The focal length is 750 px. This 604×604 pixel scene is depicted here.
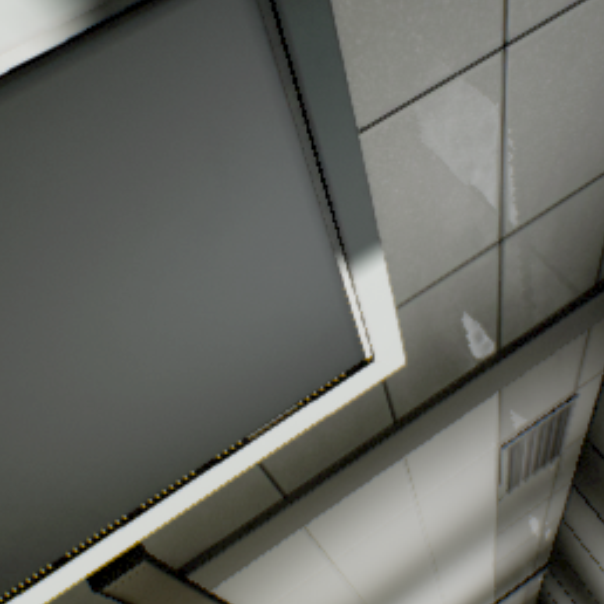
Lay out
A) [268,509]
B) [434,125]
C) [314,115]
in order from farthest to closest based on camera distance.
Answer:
[268,509] > [434,125] > [314,115]

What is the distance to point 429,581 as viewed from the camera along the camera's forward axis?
5598mm

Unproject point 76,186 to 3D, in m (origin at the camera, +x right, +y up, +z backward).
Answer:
(-0.38, 0.20, -1.26)

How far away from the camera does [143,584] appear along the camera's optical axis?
2657 mm

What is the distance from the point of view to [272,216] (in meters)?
1.60

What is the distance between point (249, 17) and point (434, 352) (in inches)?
67.4

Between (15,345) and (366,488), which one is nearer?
(15,345)

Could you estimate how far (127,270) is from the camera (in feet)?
4.89

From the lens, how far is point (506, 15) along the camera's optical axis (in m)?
1.52

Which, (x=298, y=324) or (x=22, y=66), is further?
(x=298, y=324)

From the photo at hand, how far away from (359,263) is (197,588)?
1634 millimetres

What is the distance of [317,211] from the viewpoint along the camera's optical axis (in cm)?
167

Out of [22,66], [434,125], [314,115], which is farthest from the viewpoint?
[434,125]

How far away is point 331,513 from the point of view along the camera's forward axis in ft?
11.0

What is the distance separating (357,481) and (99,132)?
7.24 feet

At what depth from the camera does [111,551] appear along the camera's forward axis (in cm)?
240

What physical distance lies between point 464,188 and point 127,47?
43.9 inches

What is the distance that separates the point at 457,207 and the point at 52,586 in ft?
5.26

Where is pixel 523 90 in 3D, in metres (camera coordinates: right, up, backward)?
(0.54, 0.52, -1.76)

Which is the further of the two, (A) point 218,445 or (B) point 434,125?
(A) point 218,445

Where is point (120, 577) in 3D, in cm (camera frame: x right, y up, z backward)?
(-56, -82, -251)

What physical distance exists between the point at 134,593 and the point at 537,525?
4.49 metres

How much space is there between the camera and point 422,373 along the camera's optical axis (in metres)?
2.75
